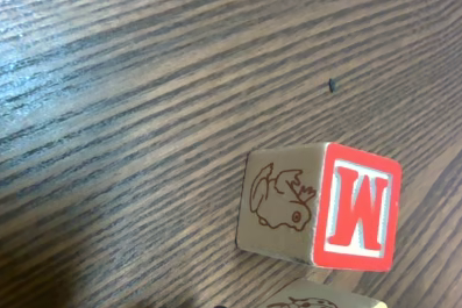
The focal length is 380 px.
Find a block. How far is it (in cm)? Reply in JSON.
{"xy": [321, 187], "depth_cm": 8.9}
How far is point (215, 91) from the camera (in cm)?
11.0
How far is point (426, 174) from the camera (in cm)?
15.9
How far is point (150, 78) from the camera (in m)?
0.10
